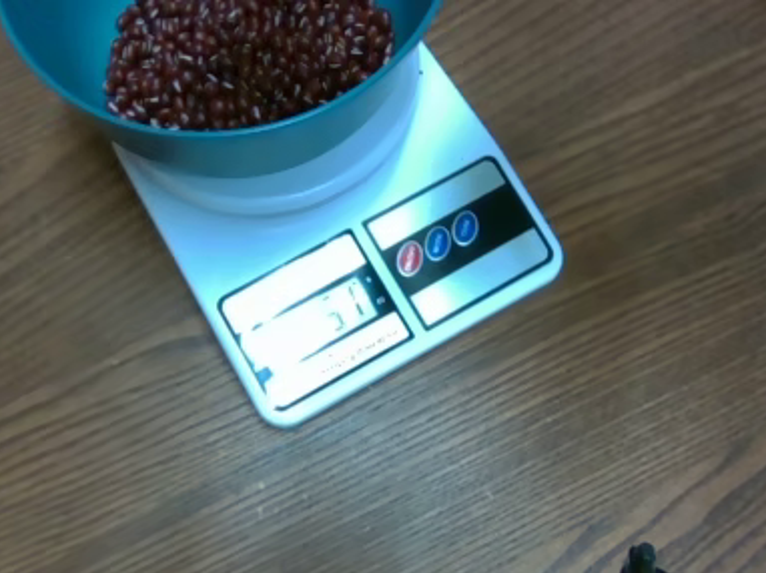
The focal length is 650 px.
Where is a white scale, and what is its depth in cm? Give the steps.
Location: (349, 257)
Opposite edges: (195, 293), (489, 133)
Apparent span = √((489 - 195)² + (293 - 133)²) = 335 px
Physical span ≈ 15.1 cm
Distance = focal length × physical span / apparent span = 650 × 15.1 / 335 = 29.3 cm
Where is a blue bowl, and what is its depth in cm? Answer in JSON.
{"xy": [59, 31], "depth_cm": 25.7}
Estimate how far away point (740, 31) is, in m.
0.328
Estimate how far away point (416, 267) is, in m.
0.285
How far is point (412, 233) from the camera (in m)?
0.286
